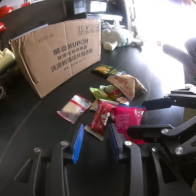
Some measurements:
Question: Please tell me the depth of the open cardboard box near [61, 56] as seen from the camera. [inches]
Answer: It's roughly 7.1in from the lens.

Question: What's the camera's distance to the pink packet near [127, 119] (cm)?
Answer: Depth: 12.6cm.

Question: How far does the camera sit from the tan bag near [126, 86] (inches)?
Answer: It's 7.0in away.

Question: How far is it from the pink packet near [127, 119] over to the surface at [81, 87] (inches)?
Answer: Straight line: 5.2in.

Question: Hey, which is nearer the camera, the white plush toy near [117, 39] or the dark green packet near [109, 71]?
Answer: It's the dark green packet.

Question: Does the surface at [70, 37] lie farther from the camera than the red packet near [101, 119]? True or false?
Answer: True.

